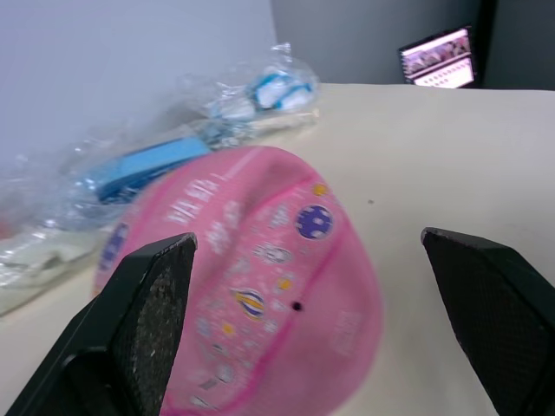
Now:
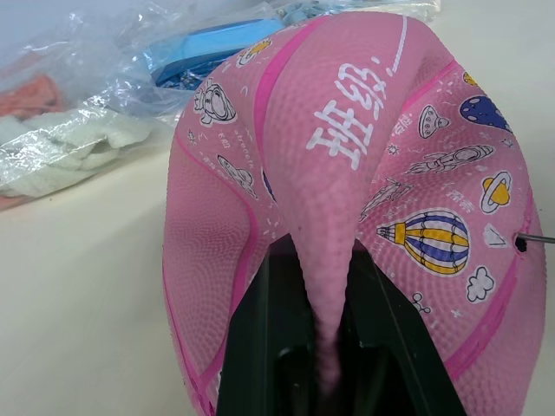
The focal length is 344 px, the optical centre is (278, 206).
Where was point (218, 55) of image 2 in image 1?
[149, 171]
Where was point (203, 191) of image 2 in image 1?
hidden
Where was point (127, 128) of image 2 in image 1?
[76, 243]
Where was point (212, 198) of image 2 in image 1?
hidden
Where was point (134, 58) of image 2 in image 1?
[76, 183]
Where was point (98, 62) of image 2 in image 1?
[43, 191]
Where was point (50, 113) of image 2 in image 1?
[1, 240]
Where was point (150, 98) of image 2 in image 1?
[94, 214]
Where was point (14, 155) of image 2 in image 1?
out of view
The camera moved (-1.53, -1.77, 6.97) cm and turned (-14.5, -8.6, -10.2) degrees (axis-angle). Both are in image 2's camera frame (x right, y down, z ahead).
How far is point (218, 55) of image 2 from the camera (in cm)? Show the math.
In image 1: (149, 171)
Lens distortion: small
Without the rotation = (149, 171) rotated by (14.5, 8.6, 10.2) degrees = (215, 64)
Disparity in y = 64 - 55 = 9 px, too small to triangulate
Depth ≈ 40.6 cm
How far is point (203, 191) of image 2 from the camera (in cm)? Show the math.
In image 1: hidden, so can't triangulate
Depth ≈ 14.2 cm
